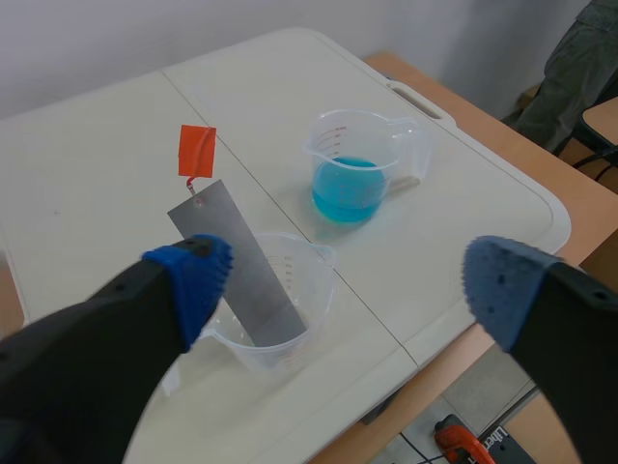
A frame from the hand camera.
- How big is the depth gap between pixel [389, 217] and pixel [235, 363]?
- 9.1 cm
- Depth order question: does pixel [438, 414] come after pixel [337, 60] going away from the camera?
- yes
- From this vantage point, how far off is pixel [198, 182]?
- 42.6 cm
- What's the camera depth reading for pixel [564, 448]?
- 47.4 cm
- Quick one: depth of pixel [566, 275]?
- 8.4 cm
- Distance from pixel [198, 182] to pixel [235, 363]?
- 21.1 cm
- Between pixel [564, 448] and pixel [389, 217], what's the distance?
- 37.7 cm
